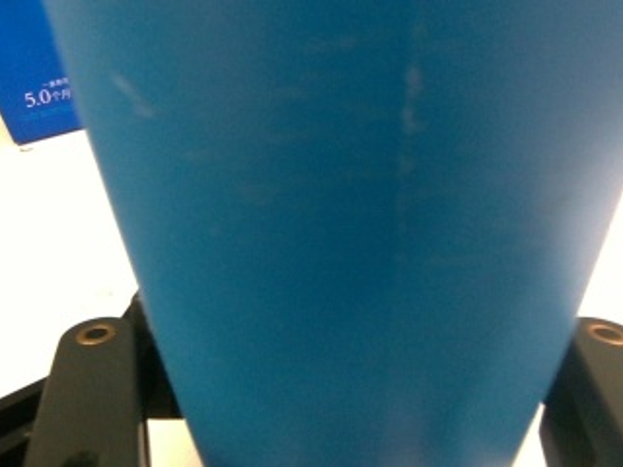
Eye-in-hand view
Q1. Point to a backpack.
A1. not in frame

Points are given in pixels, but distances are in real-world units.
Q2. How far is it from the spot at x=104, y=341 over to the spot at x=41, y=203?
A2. 21.1 cm

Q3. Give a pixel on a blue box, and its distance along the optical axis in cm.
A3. x=18, y=78, 28.1 cm

